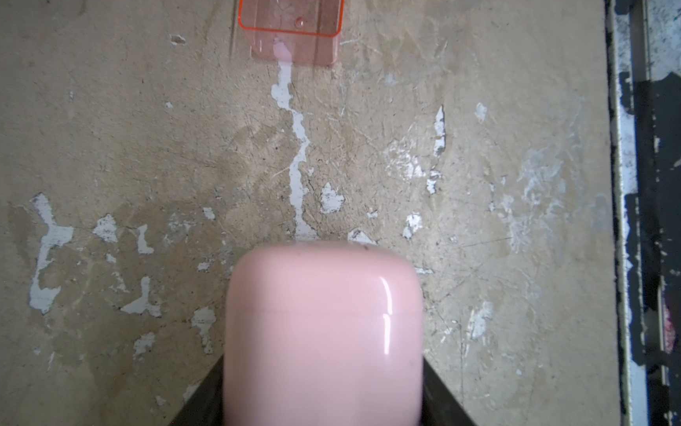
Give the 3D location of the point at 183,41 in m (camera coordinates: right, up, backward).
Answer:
(-0.094, 0.096, -0.150)

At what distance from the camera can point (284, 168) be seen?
0.147 meters

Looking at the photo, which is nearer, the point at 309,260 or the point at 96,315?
the point at 309,260

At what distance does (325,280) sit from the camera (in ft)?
0.213

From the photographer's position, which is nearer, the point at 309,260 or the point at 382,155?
the point at 309,260

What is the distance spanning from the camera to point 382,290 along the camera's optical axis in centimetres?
6.6

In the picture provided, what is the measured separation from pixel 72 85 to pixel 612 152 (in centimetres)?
31.3

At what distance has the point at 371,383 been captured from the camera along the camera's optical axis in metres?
0.065

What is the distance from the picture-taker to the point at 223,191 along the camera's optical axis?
0.475 feet

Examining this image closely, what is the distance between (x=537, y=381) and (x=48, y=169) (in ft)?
0.956

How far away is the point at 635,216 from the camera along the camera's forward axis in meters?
0.152

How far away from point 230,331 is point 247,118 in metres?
0.117

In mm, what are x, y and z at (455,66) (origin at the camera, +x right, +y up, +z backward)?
(66, 79, -155)

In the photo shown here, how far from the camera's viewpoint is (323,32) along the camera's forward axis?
15.4 cm

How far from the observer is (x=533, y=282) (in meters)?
0.149

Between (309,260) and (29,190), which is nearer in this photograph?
(309,260)

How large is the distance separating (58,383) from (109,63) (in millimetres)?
171
